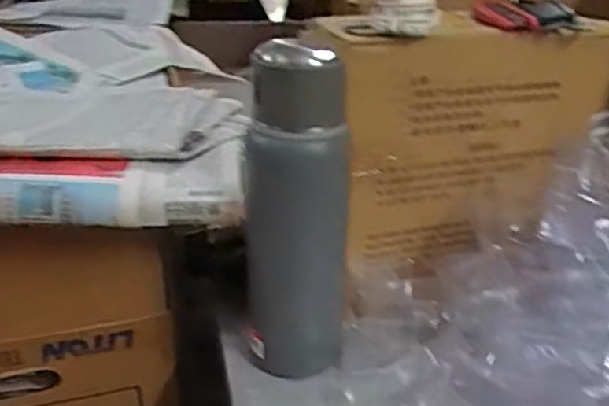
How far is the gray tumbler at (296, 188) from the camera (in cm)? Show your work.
Edges: (296, 38), (296, 379)
Actual size ≈ 27.6 cm
Size in the image = 379 − 38 = 341 px
Focal length ≈ 620 px
Distance from the camera = focal length × actual size ÷ size in the image = 620 × 27.6 ÷ 341 = 50.2 cm
